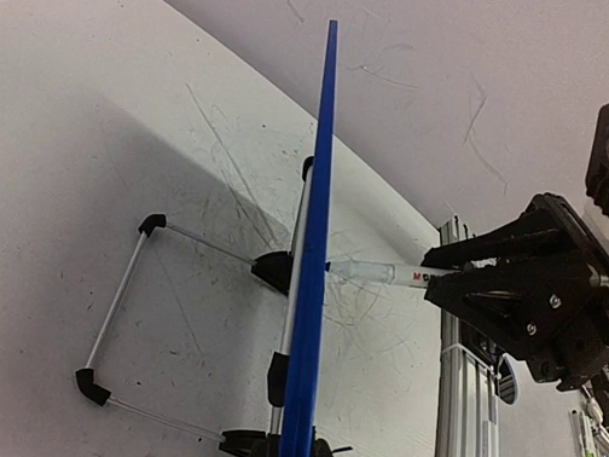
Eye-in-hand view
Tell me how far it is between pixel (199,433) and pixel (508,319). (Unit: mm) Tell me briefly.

About 201 mm, straight-line.

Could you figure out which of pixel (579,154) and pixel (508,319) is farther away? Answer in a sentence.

It would be pixel (579,154).

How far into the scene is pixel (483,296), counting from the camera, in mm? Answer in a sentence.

That's 190 mm.

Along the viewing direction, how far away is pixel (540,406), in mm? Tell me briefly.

Looks like 571 mm.

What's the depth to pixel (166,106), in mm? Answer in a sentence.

I'd say 426 mm.

